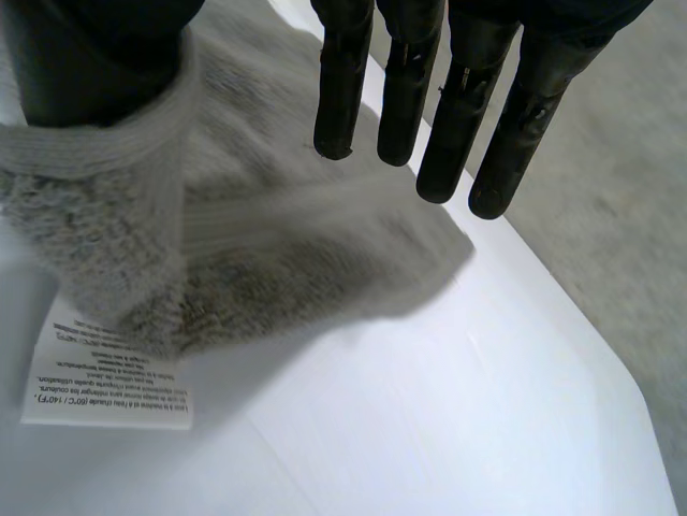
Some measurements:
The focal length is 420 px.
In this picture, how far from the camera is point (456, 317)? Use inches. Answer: 12.1 inches.
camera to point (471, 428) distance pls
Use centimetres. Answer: 24.0 centimetres.
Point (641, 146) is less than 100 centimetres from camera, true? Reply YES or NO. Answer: YES.
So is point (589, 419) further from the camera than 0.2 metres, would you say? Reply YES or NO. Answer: YES.
